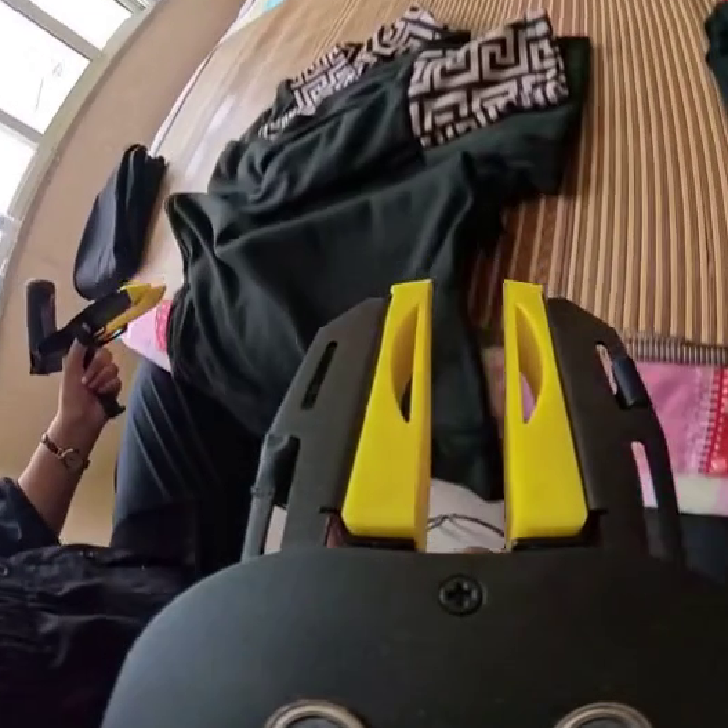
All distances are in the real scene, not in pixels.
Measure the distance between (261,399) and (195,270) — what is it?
0.234 metres

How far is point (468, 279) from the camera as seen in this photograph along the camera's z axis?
0.300 meters

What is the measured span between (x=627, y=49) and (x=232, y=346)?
576 millimetres

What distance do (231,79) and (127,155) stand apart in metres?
0.368

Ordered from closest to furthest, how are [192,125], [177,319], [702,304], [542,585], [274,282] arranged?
[542,585]
[702,304]
[274,282]
[177,319]
[192,125]

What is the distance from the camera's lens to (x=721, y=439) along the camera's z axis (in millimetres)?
172

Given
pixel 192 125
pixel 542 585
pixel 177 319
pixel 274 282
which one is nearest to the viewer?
pixel 542 585

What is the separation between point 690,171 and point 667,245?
69 millimetres

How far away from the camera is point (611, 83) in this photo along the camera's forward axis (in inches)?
9.45

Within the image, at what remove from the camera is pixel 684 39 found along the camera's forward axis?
190 mm

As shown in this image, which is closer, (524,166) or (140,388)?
(524,166)

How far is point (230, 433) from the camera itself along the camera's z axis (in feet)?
2.393

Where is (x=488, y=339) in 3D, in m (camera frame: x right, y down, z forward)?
(0.093, -0.018, 0.282)

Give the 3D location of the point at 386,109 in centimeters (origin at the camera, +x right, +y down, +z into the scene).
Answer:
(1.1, -25.7, 34.4)

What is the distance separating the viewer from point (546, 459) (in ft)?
0.223

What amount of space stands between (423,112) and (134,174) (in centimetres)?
96.2

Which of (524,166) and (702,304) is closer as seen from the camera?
(702,304)

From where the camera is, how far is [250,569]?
0.189 ft

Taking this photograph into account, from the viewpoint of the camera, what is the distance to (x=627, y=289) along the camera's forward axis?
0.708ft

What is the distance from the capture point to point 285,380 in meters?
0.443

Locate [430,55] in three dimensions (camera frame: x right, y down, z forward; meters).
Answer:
(0.055, -0.331, 0.332)

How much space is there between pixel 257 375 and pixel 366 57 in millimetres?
450
